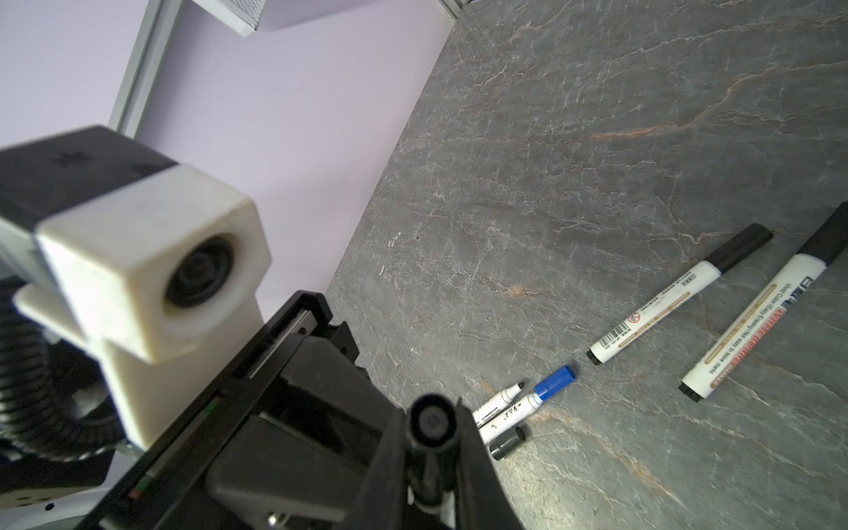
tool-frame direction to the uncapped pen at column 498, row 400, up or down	down
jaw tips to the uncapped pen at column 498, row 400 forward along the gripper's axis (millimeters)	135
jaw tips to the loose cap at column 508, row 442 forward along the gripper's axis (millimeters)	107
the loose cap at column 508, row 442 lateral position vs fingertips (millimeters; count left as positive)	-74
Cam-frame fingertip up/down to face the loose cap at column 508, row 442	down
